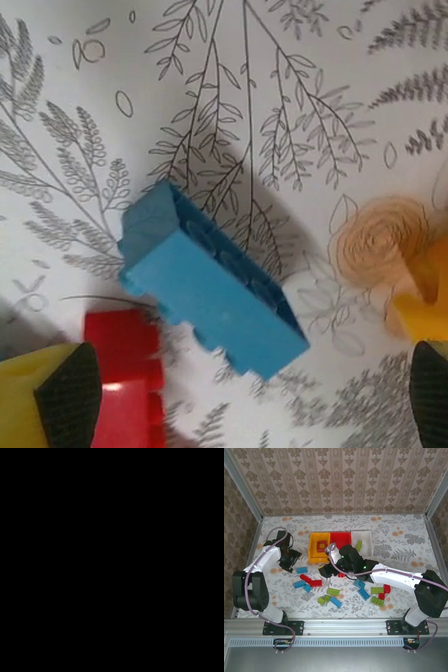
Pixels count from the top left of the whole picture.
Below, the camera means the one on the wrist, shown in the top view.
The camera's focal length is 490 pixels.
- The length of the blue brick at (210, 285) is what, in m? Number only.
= 0.070
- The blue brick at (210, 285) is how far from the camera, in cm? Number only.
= 13.5
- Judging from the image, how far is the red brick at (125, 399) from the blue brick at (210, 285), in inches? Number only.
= 1.8
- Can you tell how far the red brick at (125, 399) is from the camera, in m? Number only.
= 0.145
